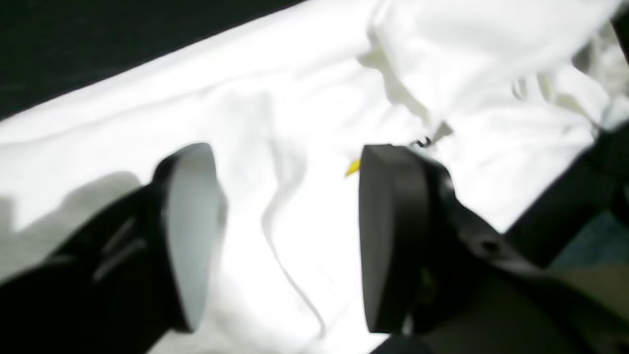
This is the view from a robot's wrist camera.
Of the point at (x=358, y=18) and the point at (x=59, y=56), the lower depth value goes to the point at (x=59, y=56).
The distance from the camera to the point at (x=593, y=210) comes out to 30 centimetres.
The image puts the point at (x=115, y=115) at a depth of 19 centimetres.
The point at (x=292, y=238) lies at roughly 21 centimetres from the camera.
